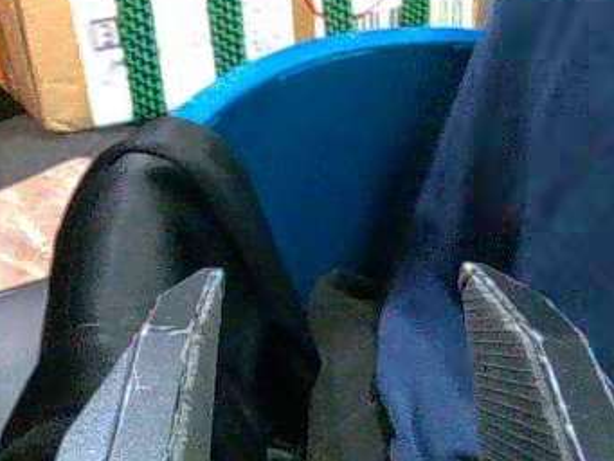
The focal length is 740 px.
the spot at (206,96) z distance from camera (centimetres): 27
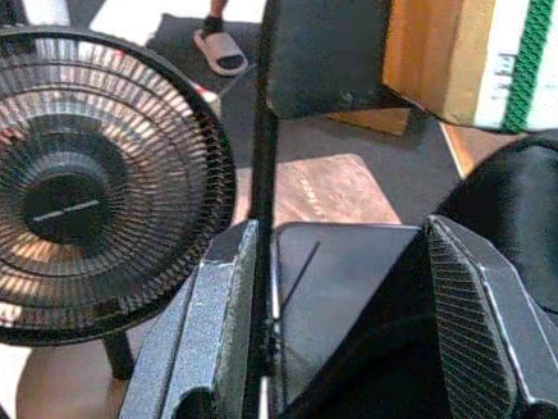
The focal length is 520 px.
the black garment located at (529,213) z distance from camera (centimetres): 20
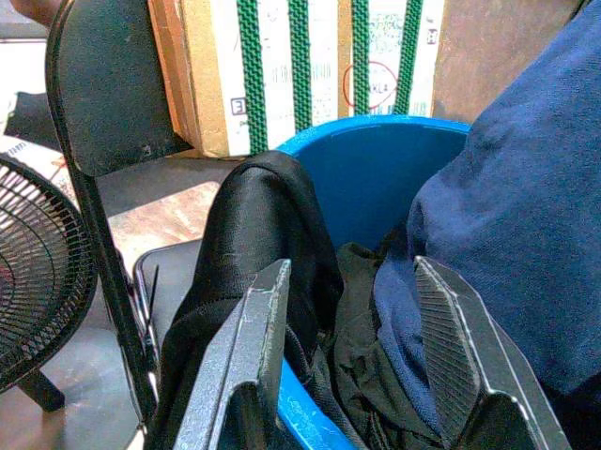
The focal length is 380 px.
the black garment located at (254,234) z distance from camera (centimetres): 19
